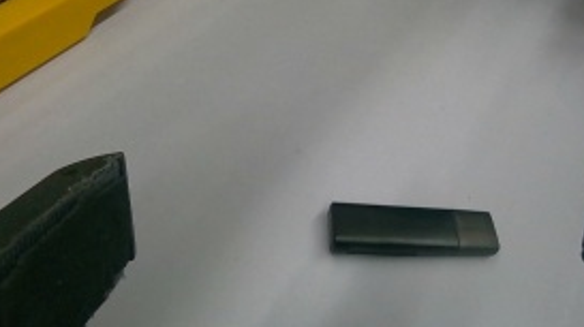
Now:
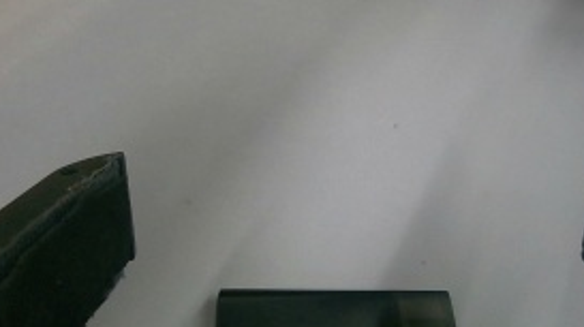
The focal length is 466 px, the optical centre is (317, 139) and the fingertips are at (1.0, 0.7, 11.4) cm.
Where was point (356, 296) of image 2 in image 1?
[423, 211]
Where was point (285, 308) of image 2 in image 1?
[378, 215]
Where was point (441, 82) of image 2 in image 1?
[473, 81]
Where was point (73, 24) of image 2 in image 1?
[200, 30]
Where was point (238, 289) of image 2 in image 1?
[344, 202]
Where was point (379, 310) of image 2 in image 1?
[442, 221]
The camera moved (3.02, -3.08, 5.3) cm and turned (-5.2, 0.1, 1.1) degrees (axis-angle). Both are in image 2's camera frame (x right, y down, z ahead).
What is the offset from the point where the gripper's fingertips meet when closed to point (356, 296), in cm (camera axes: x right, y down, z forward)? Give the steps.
Same point in image 1: (423, 211)
Lens distortion: small
Corrected for the turn = (423, 211) rotated by (5.2, -0.1, -1.1) degrees = (422, 166)
Disparity in y = 166 − 296 = -130 px
Pixels from centre = 166 − 139 = 27 px
Depth = (focal length × move down − pixels from centre × move ahead) ÷ disparity = (466 × (-3.08) − 27 × 5.3) ÷ (-130) = (-1435.28 − 143.1) ÷ (-130) = -1578.38 ÷ (-130) = 12.1 cm
Right of the camera = (x − centre x) × depth ÷ focal length = (356 − 317) × 12.1 ÷ 466 = 1.0 cm
Down from the camera = (y − centre y) × depth ÷ focal length = (296 − 139) × 12.1 ÷ 466 = 4.1 cm
Offset = (right, down, depth) − fingertips = (1.0, 4.1, 12.1) − (1.0, 0.7, 11.4) = (0.0, 3.4, 0.7) cm
Between the fingers? no
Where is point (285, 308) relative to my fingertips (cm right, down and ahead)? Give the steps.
Same point in image 1: (378, 215)
Lens distortion: small
Corrected for the turn = (378, 215) rotated by (5.2, -0.1, -1.1) degrees = (378, 171)
Disparity in y = 171 − 308 = -137 px
Pixels from centre = 171 − 139 = 32 px
Depth = (focal length × move down − pixels from centre × move ahead) ÷ disparity = (466 × (-3.08) − 32 × 5.3) ÷ (-137) = (-1435.28 − 169.6) ÷ (-137) = -1604.88 ÷ (-137) = 11.7 cm
Right of the camera = (x − centre x) × depth ÷ focal length = (285 − 317) × 11.7 ÷ 466 = -0.8 cm
Down from the camera = (y − centre y) × depth ÷ focal length = (308 − 139) × 11.7 ÷ 466 = 4.2 cm
Offset = (right, down, depth) − fingertips = (-0.8, 4.2, 11.7) − (1.0, 0.7, 11.4) = (-1.8, 3.5, 0.3) cm
Between the fingers? no
